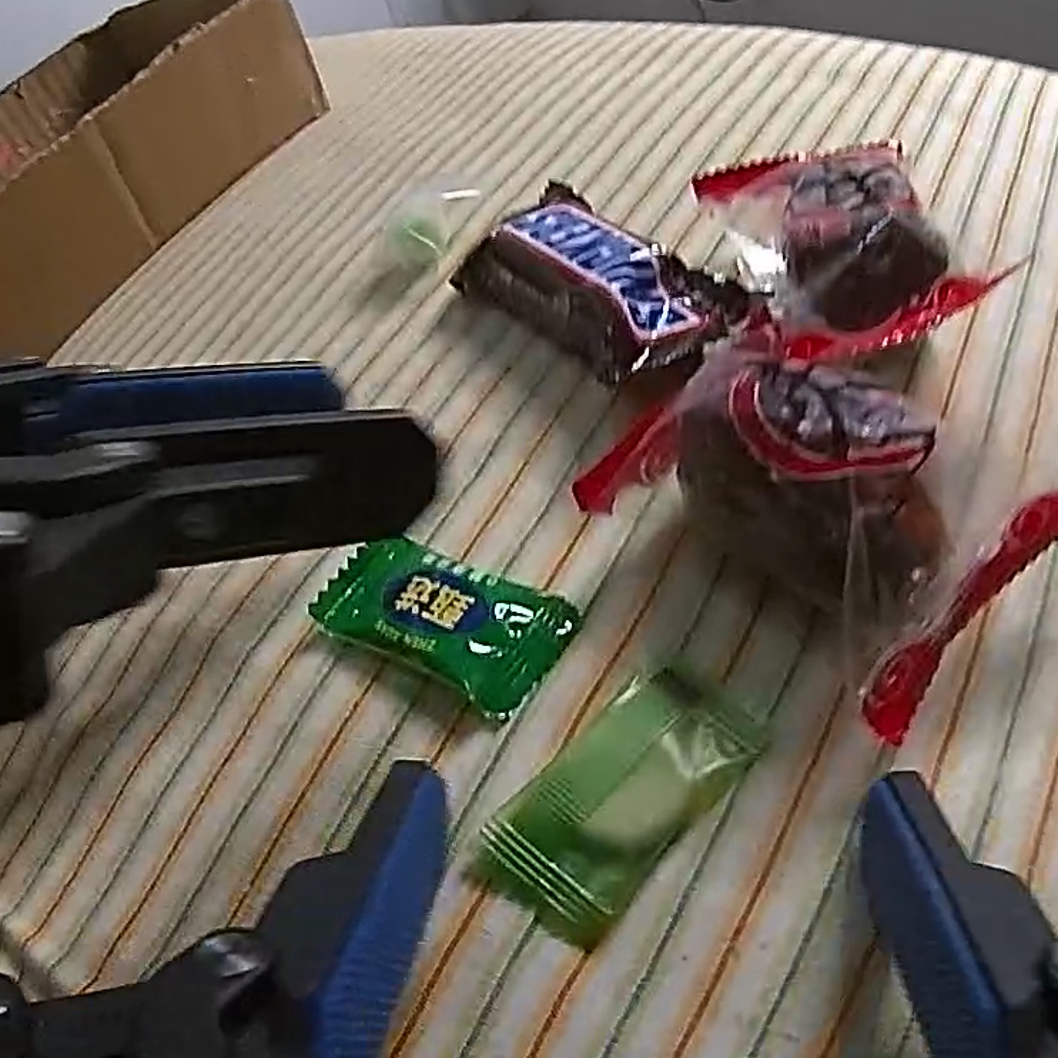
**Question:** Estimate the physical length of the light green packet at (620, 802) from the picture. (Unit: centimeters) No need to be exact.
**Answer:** 5

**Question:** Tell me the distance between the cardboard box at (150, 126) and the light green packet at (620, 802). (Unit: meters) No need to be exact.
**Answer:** 0.27

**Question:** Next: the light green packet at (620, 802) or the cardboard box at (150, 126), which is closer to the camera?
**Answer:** light green packet

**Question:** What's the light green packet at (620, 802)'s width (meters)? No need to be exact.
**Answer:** 0.02

